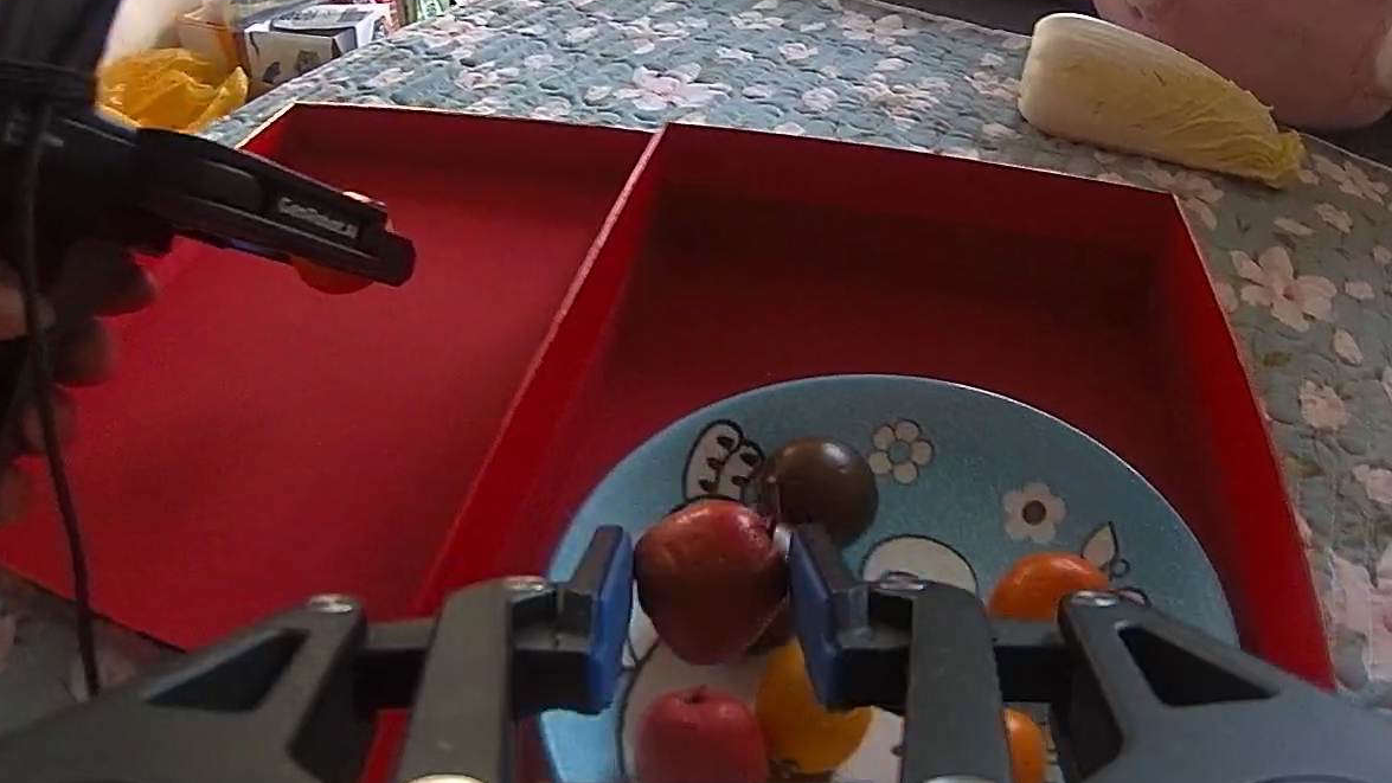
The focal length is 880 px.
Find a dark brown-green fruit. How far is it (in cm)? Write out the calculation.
Location: (812, 477)
Edge pixels: (762, 463), (876, 509)
Span in the image = √((876 - 762)² + (509 - 463)²) = 123 px
Real span ≈ 3.8 cm
Depth = focal length · real span / span in the image = 880 · 3.8 / 123 = 27.2 cm
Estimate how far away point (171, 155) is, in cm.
18.0
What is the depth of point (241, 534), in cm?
27.6
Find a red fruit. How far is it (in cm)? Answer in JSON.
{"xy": [713, 578], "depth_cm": 12.6}
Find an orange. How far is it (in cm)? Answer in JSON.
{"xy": [806, 739], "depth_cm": 20.5}
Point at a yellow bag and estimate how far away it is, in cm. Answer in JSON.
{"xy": [167, 87], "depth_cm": 113.0}
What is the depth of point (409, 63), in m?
0.603
